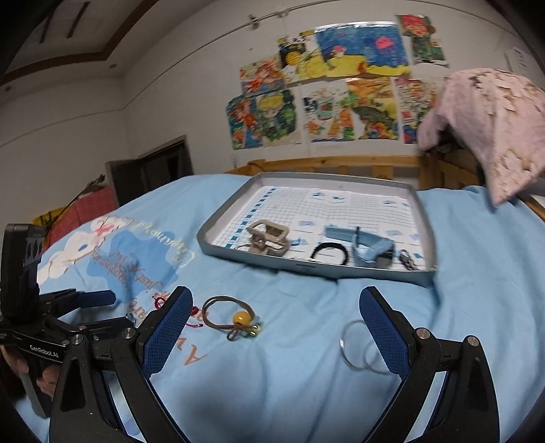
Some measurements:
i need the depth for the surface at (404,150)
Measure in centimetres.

That's 90.9 cm.

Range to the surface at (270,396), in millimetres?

That's 123 mm.

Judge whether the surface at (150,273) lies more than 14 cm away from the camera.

yep

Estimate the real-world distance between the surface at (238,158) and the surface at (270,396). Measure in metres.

Straight line: 1.442 m.

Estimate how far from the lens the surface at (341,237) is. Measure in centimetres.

It's about 29.8 cm away.

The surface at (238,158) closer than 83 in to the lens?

yep

